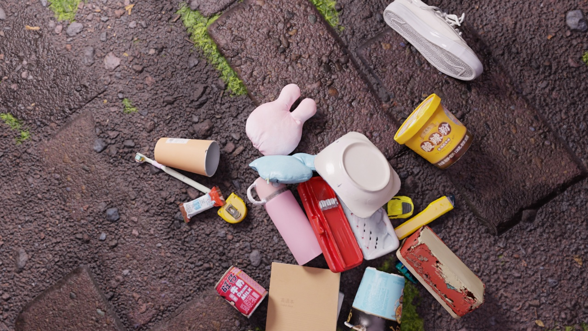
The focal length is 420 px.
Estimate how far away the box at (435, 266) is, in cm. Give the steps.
Opposite edges: (407, 237), (476, 308)
True size ≈ 19.2 cm
Size in pixels = sqrt((476 - 407)^2 + (308 - 237)^2) = 99 px
Distance from the camera = focal length * true size / size in pixels = 420 * 19.2 / 99 = 81.5 cm
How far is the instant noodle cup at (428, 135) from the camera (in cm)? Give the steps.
Opposite edges: (411, 113), (457, 160)
True size ≈ 13.3 cm
Size in pixels = sqrt((457 - 411)^2 + (160 - 113)^2) = 66 px
Distance from the camera = focal length * true size / size in pixels = 420 * 13.3 / 66 = 84.6 cm
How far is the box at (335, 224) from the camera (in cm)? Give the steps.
Opposite edges: (310, 178), (351, 269)
True size ≈ 20.2 cm
Size in pixels = sqrt((351 - 310)^2 + (269 - 178)^2) = 100 px
Distance from the camera = focal length * true size / size in pixels = 420 * 20.2 / 100 = 84.8 cm
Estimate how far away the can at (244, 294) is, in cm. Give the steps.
Opposite edges: (222, 276), (258, 305)
True size ≈ 9.7 cm
Size in pixels = sqrt((258 - 222)^2 + (305 - 276)^2) = 46 px
Distance from the camera = focal length * true size / size in pixels = 420 * 9.7 / 46 = 88.6 cm
